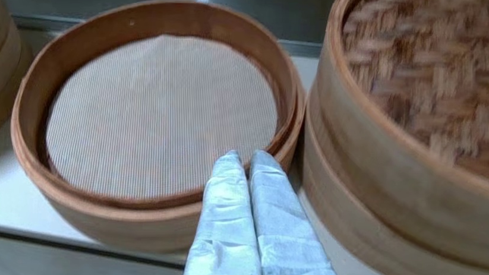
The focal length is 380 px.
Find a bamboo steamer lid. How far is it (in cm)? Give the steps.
Pixel: (174, 92)
Edges: (49, 200), (264, 29)
Size in pixels = √((264 − 49)² + (200 − 29)²) = 275 px
Actual size ≈ 26.1 cm
Depth = focal length × actual size / size in pixels = 380 × 26.1 / 275 = 36.1 cm
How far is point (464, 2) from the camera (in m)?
0.29
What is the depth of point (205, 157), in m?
0.34
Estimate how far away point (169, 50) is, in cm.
42.5
